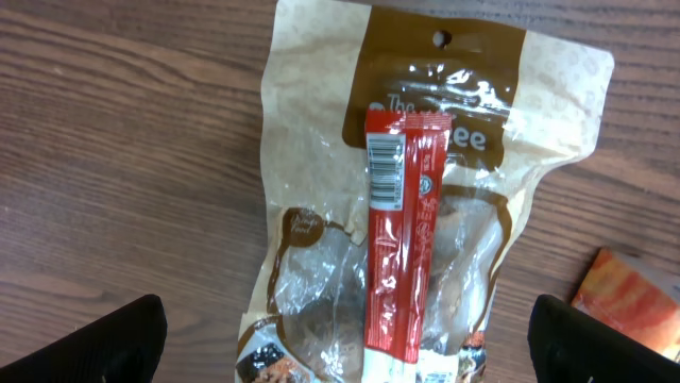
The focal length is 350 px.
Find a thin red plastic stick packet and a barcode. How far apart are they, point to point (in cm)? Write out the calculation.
Thin red plastic stick packet: at (407, 136), depth: about 13.8 cm
Barcode: at (386, 145), depth: about 14.0 cm
Offset in the image plane: about 0.9 cm
Depth offset = 14.0 - 13.8 = 0.2 cm
Straight-line distance = sqrt(offset in the image plane^2 + depth offset^2) = sqrt(0.9^2 + 0.2^2) = 0.9 cm
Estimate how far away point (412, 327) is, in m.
0.17
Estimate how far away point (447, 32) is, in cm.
15.1
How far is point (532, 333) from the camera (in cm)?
8.6
